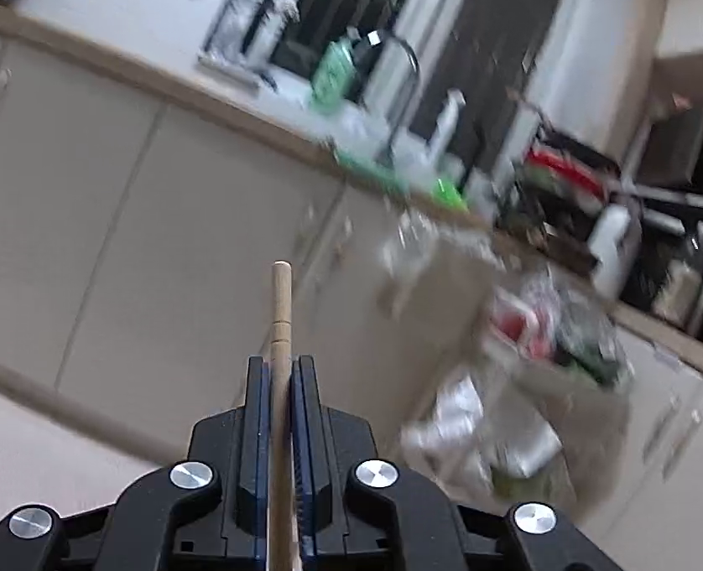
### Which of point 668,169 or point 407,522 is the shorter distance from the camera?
point 407,522

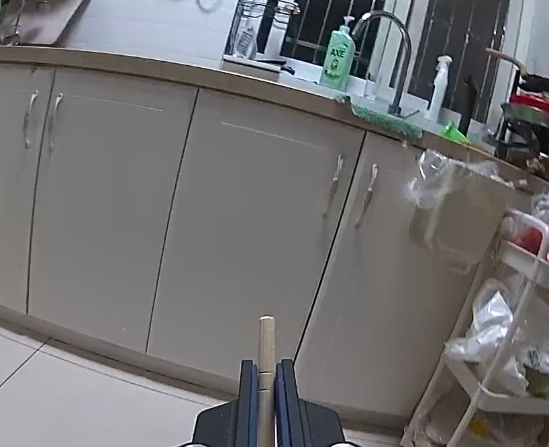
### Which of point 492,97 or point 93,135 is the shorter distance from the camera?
point 93,135

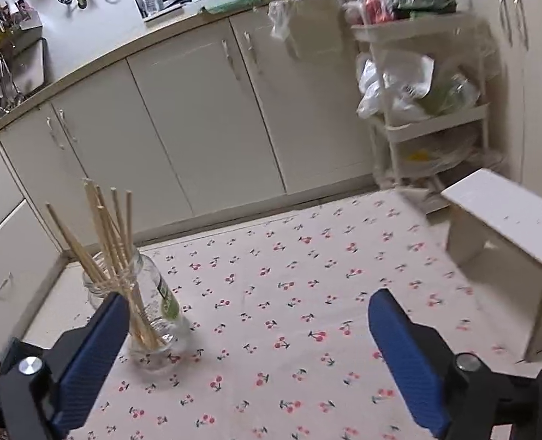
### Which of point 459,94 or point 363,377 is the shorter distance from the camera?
point 363,377

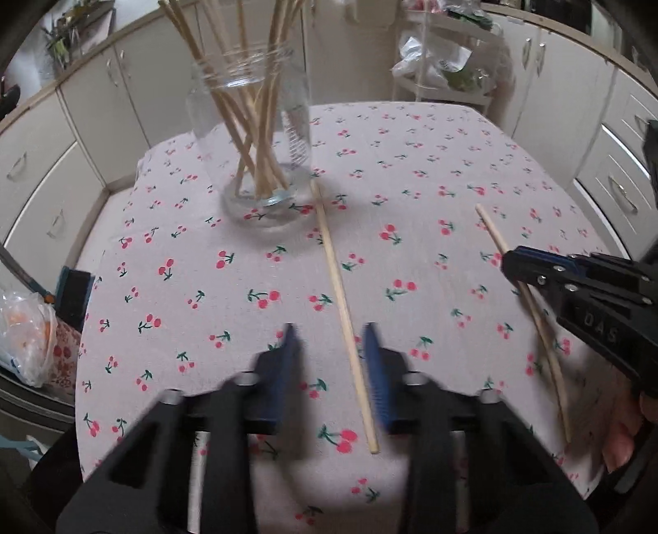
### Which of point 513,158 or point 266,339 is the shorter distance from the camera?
point 266,339

